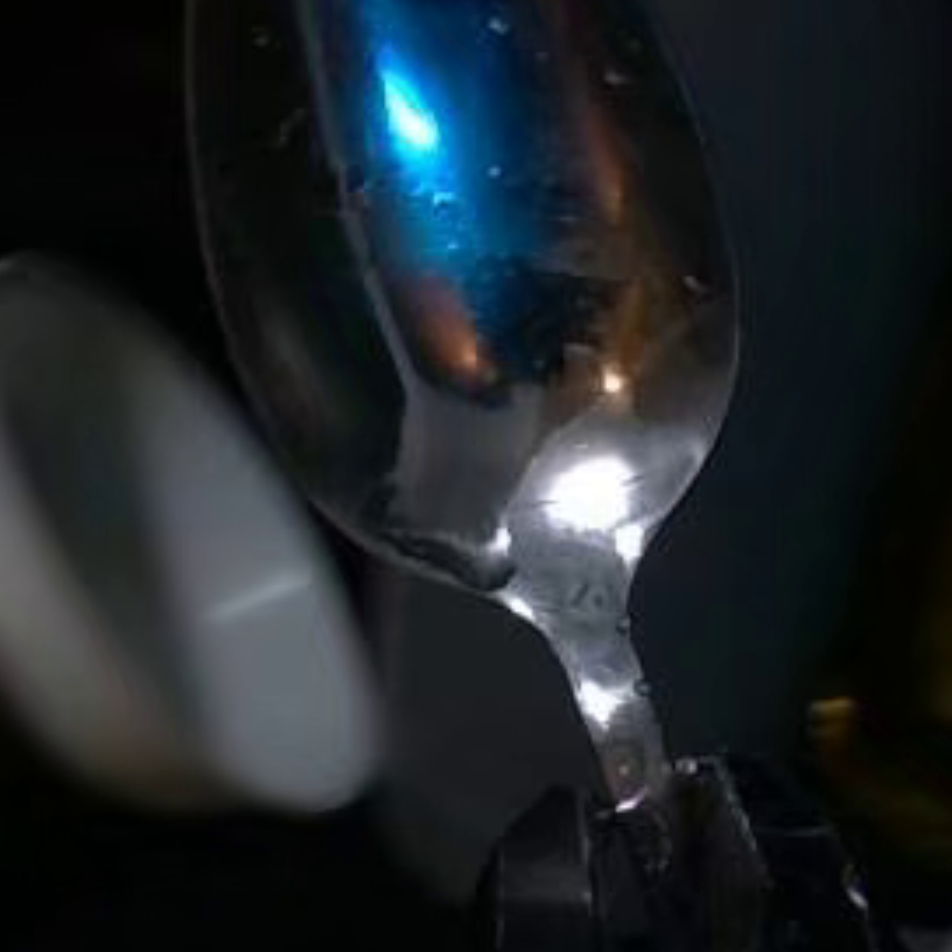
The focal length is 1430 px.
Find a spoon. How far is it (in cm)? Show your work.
Position in the image: (456, 211)
Edges: (228, 329), (728, 267)
Apparent span = √((728 − 228)² + (329 − 267)²) = 504 px
Real span ≈ 4.5 cm
Depth = focal length × real span / apparent span = 1430 × 4.5 / 504 = 12.8 cm
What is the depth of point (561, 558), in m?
0.120
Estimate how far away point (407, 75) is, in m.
0.117
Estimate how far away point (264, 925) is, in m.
0.340
